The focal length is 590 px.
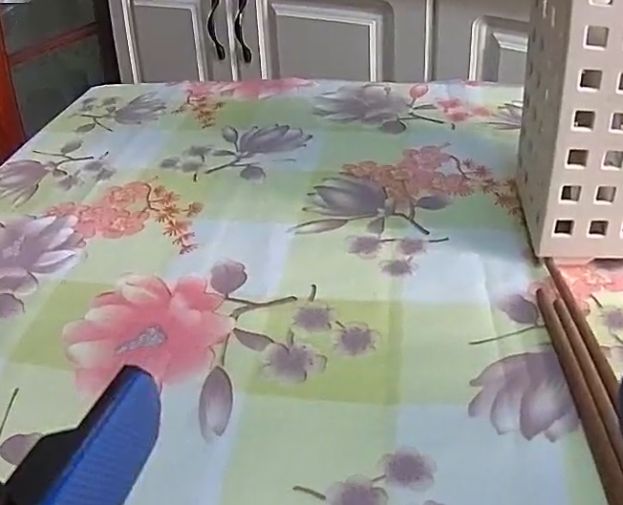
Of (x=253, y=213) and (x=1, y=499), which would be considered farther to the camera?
(x=253, y=213)

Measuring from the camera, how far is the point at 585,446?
0.183m

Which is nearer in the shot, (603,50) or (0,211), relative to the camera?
(603,50)

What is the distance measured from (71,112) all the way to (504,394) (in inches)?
16.53

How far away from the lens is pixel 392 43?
816 mm

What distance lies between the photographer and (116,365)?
23.2cm

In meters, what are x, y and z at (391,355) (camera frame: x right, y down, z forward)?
(0.031, 0.041, 0.229)

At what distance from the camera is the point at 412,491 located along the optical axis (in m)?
0.178

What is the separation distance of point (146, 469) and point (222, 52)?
3.110 ft

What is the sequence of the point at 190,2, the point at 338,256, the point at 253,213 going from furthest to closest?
1. the point at 190,2
2. the point at 253,213
3. the point at 338,256

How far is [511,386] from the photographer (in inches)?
8.23

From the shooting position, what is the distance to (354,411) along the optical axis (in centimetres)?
20.8

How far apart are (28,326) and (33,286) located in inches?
1.15

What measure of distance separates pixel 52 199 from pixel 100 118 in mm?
127

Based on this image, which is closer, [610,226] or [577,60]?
[577,60]

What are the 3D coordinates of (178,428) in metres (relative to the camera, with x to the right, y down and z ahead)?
(-0.050, 0.064, 0.206)

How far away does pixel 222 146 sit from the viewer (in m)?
0.390

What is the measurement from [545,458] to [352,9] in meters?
0.778

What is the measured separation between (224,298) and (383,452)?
4.18 inches

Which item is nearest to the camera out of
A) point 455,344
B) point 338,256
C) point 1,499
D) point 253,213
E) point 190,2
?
point 1,499

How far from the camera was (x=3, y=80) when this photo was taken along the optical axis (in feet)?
3.700

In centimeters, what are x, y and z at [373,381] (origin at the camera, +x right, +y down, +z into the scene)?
(2.3, 4.9, 21.9)

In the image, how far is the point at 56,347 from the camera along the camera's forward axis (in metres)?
0.242
